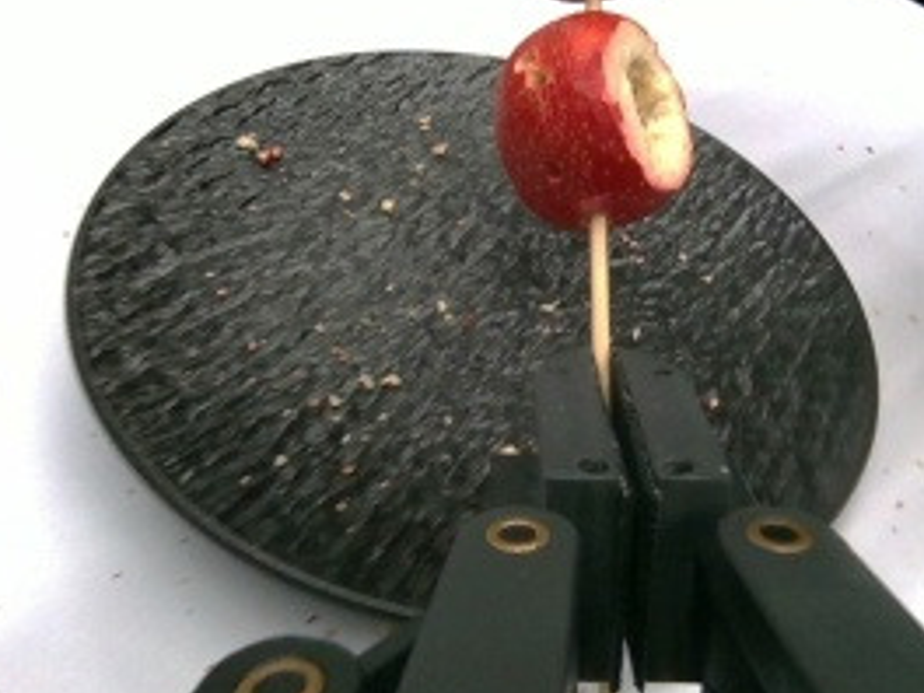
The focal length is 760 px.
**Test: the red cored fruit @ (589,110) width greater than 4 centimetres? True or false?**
false

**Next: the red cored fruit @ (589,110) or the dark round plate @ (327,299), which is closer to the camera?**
the red cored fruit

